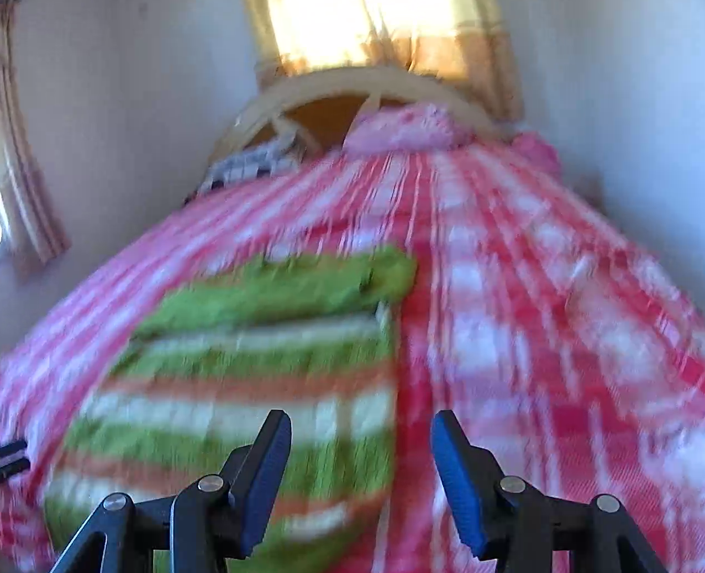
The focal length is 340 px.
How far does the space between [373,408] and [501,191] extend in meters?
0.668

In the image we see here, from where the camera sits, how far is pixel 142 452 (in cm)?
26.0

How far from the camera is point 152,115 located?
1.939 m

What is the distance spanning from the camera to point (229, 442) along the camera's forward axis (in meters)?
0.254

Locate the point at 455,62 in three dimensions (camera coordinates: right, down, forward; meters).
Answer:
(0.568, -1.302, 1.566)

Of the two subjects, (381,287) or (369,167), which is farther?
(369,167)

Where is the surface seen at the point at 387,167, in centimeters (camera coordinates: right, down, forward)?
(12.5, -43.7, 118.3)

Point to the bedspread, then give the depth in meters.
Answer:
(576,369), 0.233 meters

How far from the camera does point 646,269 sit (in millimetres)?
355

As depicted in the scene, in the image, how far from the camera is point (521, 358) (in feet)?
0.842

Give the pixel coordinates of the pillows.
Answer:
[404,126]

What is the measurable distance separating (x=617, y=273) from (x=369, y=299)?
1.102 feet

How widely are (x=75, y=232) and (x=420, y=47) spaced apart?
224.6 centimetres

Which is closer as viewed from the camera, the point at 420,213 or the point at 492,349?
the point at 492,349

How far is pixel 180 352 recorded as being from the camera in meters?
0.381

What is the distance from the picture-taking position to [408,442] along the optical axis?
222mm

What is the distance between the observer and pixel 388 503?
0.185 m

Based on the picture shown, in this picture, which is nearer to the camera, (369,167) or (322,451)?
(322,451)

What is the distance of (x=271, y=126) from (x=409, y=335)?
1961mm
